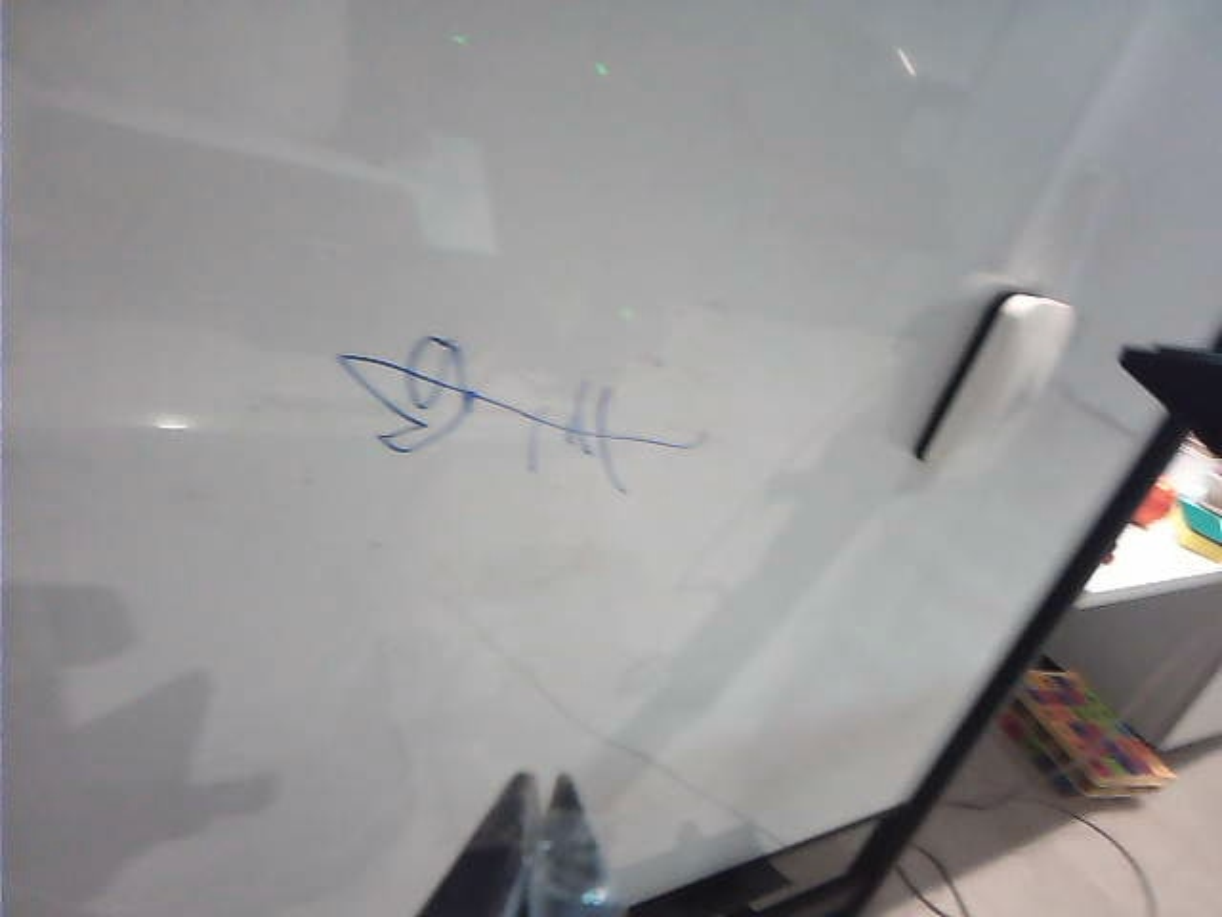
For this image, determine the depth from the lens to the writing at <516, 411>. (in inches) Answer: 15.5 inches
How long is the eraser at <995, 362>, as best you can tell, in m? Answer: 0.115 metres
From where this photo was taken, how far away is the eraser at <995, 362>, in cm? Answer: 54.2 centimetres
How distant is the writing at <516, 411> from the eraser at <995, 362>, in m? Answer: 0.319 metres
